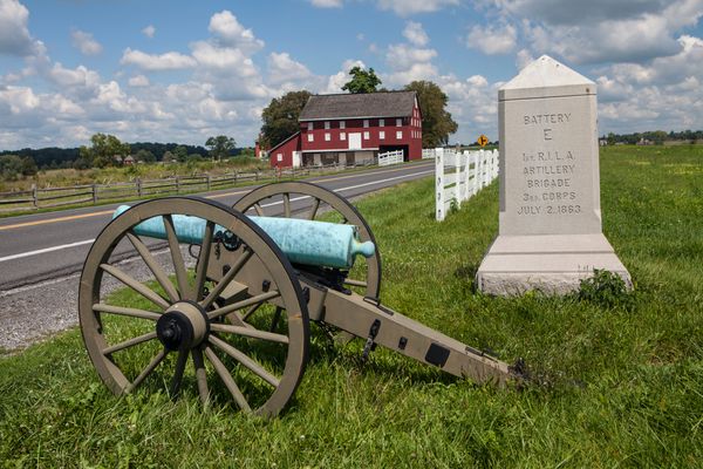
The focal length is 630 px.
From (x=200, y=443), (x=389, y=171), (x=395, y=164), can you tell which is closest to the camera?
(x=200, y=443)

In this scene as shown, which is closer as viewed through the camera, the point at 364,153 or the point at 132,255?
the point at 132,255

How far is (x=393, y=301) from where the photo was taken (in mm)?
5414

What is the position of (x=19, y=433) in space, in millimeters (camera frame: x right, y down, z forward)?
(-1475, 882, 2787)

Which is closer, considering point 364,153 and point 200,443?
point 200,443

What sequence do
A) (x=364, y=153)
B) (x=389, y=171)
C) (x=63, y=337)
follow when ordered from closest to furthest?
1. (x=63, y=337)
2. (x=389, y=171)
3. (x=364, y=153)

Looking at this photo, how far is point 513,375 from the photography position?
11.6 feet

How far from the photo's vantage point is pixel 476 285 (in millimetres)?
5680

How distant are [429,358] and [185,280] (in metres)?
1.44

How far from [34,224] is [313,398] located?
13780mm

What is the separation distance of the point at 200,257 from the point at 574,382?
2.19m

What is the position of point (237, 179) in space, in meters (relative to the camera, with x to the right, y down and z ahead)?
(-6.34, -3.02, 34.84)

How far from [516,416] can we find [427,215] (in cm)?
962

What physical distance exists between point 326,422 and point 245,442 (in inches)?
17.3

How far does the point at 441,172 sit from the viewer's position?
1190 centimetres

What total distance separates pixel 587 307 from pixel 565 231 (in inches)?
44.9

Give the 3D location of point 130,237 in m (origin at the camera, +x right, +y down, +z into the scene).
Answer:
(-1.30, 0.02, 3.71)

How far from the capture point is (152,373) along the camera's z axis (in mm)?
3896

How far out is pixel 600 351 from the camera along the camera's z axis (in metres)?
4.05

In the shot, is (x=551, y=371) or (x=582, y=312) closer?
(x=551, y=371)

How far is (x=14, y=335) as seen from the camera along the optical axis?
5414 mm

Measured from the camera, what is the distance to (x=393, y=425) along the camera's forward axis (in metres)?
3.13

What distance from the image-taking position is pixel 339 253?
11.8ft
